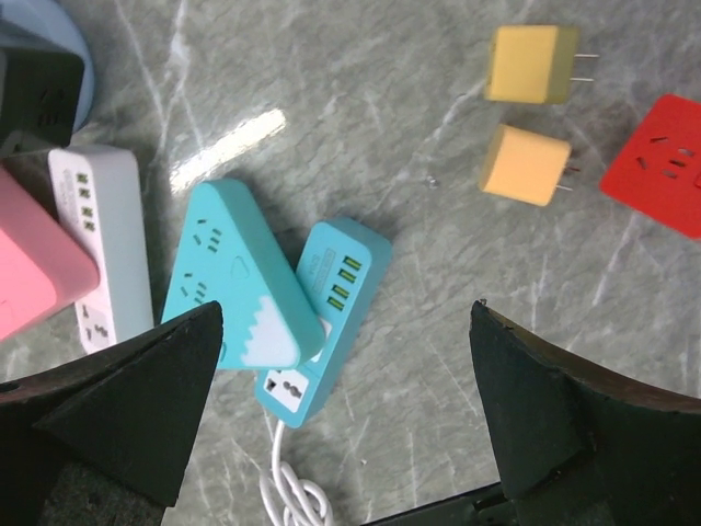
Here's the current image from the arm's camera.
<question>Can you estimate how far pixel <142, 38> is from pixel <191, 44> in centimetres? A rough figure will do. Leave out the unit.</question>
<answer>3</answer>
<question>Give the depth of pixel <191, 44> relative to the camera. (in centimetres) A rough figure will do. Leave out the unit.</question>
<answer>27</answer>
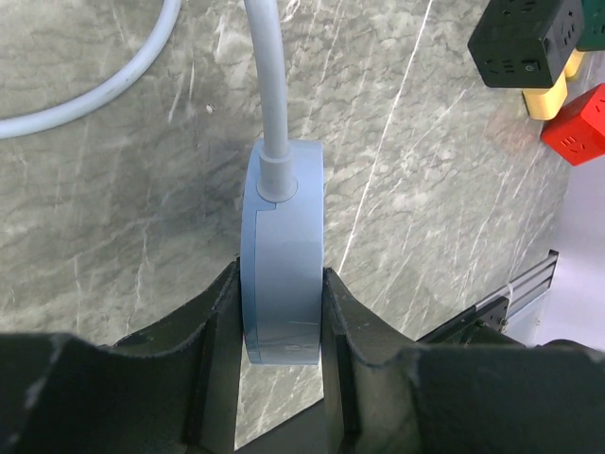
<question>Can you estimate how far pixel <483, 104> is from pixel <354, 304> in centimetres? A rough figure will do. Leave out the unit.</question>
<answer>33</answer>
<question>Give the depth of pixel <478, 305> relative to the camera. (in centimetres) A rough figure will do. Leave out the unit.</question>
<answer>49</answer>
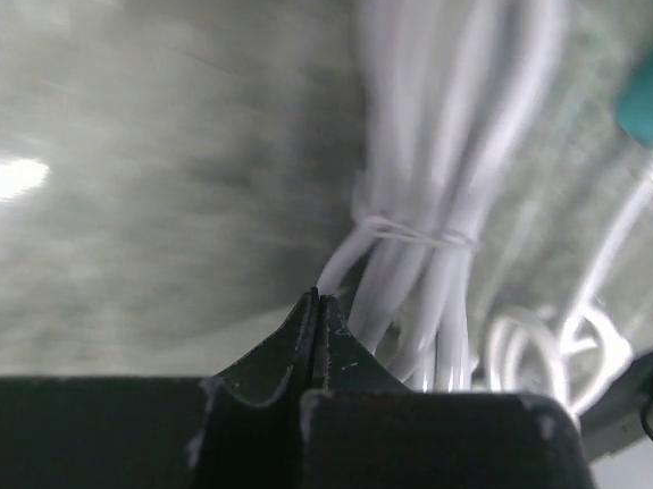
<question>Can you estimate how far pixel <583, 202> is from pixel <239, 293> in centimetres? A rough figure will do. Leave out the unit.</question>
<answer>15</answer>
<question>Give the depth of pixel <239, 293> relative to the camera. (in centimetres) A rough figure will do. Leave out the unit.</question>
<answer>15</answer>
